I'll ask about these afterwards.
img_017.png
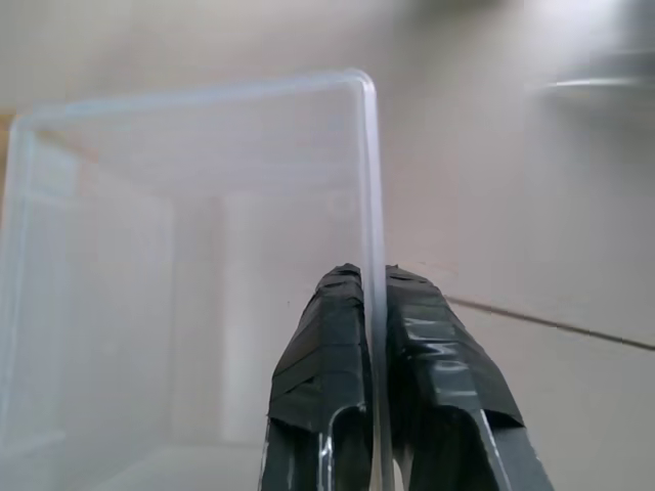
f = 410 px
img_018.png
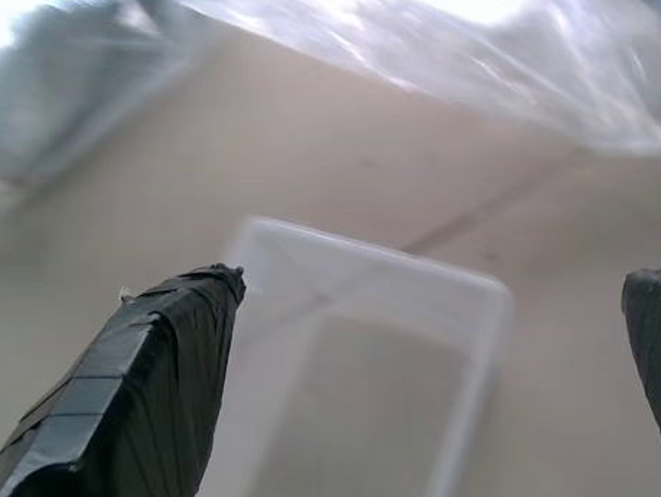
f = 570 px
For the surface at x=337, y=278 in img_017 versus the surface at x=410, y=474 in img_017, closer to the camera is the surface at x=410, y=474 in img_017.
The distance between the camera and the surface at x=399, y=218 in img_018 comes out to 208 mm.
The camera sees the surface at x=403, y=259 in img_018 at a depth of 201 mm.
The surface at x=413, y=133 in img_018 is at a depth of 219 mm.
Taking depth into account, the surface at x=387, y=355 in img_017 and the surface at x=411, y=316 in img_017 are 8 mm apart.
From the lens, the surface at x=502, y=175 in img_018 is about 200 mm away.
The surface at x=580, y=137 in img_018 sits 193 mm from the camera.
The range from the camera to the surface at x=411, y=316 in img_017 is 67 mm.
